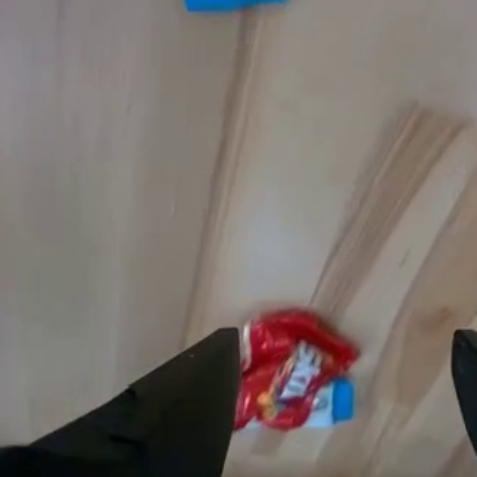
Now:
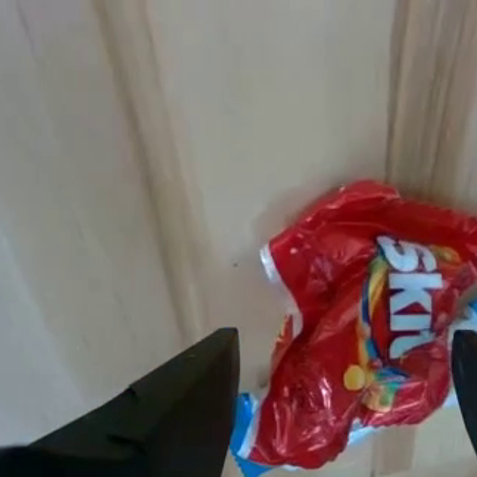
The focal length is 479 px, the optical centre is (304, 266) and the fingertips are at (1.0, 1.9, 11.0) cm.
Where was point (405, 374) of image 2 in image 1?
[287, 405]
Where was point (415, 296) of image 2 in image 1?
[304, 374]
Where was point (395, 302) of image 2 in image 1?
[294, 373]
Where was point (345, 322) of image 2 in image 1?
[269, 372]
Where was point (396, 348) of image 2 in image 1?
[286, 393]
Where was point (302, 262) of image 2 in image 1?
[261, 339]
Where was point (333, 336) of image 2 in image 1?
[261, 376]
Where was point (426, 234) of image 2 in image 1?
[324, 345]
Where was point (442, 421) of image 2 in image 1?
[300, 435]
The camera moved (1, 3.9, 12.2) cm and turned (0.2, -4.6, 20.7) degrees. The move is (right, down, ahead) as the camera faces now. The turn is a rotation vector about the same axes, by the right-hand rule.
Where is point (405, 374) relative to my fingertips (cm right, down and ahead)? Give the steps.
In image 1: (287, 405)
Lens distortion: small
Corrected for the turn = (287, 405) rotated by (-0.2, 4.6, -20.7) degrees = (375, 398)
Disparity in x = 375 − 405 = -30 px
Pixels from centre = 375 − 304 = 71 px
Depth = (focal length × move right − pixels from centre × move ahead) ÷ disparity = (479 × 1 − 71 × 12.2) ÷ (-30) = (479 − 866.2) ÷ (-30) = -387.2 ÷ (-30) = 12.9 cm
Right of the camera = (x − centre x) × depth ÷ focal length = (405 − 304) × 12.9 ÷ 479 = 2.7 cm
Down from the camera = (y − centre y) × depth ÷ focal length = (374 − 266) × 12.9 ÷ 479 = 2.9 cm
Offset = (right, down, depth) − fingertips = (2.7, 2.9, 12.9) − (1.0, 1.9, 11.0) = (1.7, 1.0, 1.9) cm
Between the fingers? maybe
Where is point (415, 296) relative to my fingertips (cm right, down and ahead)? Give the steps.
In image 1: (304, 374)
Lens distortion: small
Corrected for the turn = (304, 374) rotated by (-0.2, 4.6, -20.7) degrees = (381, 362)
Disparity in y = 362 − 296 = 66 px
Pixels from centre = 362 − 266 = 96 px
Depth = (focal length × move down − pixels from centre × move ahead) ÷ disparity = (479 × 3.9 − 96 × 12.2) ÷ 66 = (1868.1 − 1171.2) ÷ 66 = 696.9 ÷ 66 = 10.6 cm
Right of the camera = (x − centre x) × depth ÷ focal length = (415 − 304) × 10.6 ÷ 479 = 2.5 cm
Down from the camera = (y − centre y) × depth ÷ focal length = (296 − 266) × 10.6 ÷ 479 = 0.7 cm
Offset = (right, down, depth) − fingertips = (2.5, 0.7, 10.6) − (1.0, 1.9, 11.0) = (1.5, -1.2, -0.4) cm
Between the fingers? maybe
